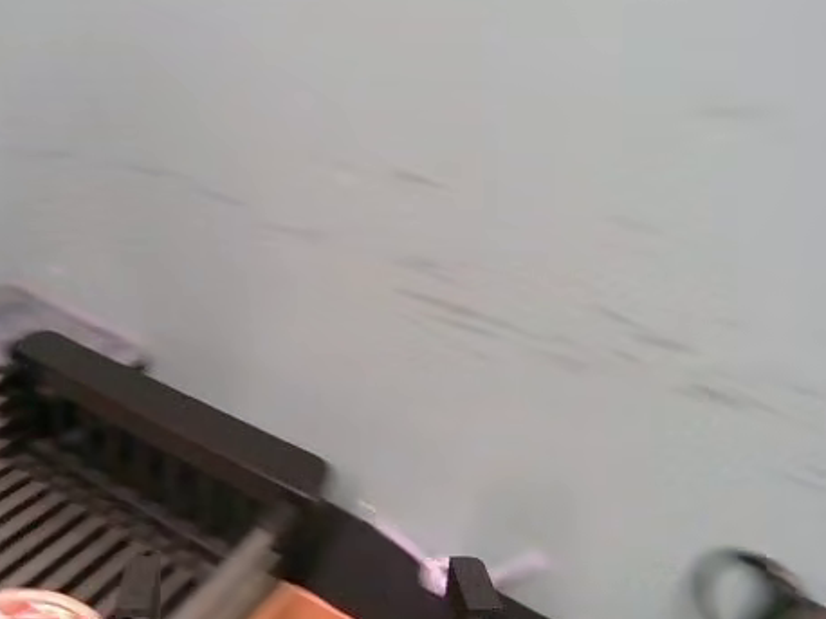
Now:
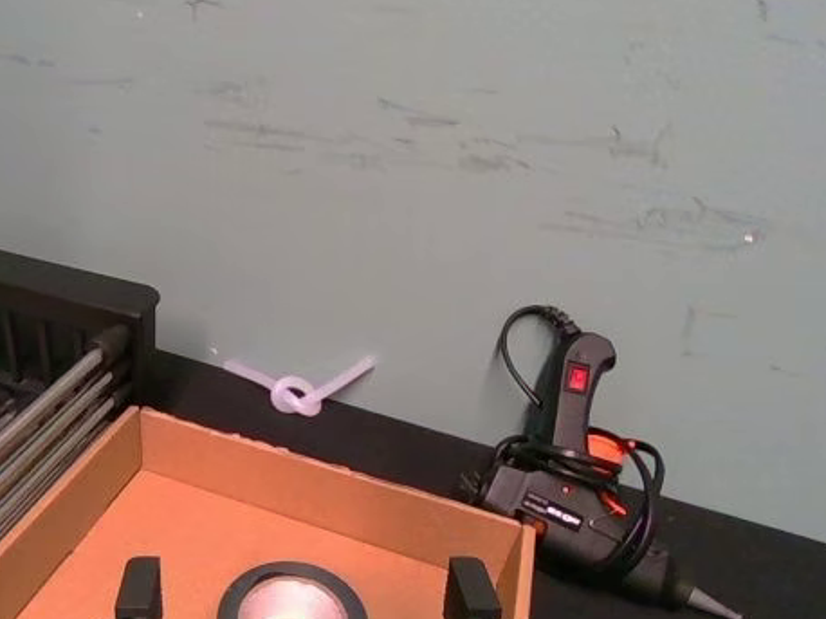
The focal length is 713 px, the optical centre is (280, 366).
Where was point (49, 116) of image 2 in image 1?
[239, 254]
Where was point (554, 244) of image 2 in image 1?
[785, 495]
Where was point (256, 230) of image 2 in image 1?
[436, 403]
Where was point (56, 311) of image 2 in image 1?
[226, 472]
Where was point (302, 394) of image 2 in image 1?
hidden
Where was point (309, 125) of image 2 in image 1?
[514, 317]
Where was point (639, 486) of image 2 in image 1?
out of view
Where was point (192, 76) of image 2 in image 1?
[394, 246]
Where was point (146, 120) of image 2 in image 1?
[338, 277]
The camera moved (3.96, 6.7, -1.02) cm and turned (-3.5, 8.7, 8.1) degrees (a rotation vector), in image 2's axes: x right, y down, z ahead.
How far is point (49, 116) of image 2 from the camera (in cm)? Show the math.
In image 1: (239, 254)
Lens distortion: small
With the camera's turn undone = (239, 254) rotated by (3.5, -8.7, -8.1) degrees = (109, 221)
Shift in y = 221 − 116 = 105 px
Pixels from centre = 221 − 366 = -145 px
Depth = (focal length × move down − pixels from centre × move ahead) ÷ shift = (713 × 6.7 − (-145) × (-1.02)) ÷ 105 = (4777.1 − 147.9) ÷ 105 = 4629.2 ÷ 105 = 44.1 cm
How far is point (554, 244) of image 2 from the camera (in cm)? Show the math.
In image 1: (785, 495)
Lens distortion: small
With the camera's turn undone = (785, 495) rotated by (3.5, -8.7, -8.1) degrees = (644, 383)
Shift in y = 383 − 244 = 139 px
Pixels from centre = 383 − 366 = 17 px
Depth = (focal length × move down − pixels from centre × move ahead) ÷ shift = (713 × 6.7 − 17 × (-1.02)) ÷ 139 = (4777.1 − (-17.34)) ÷ 139 = 4794.44 ÷ 139 = 34.5 cm
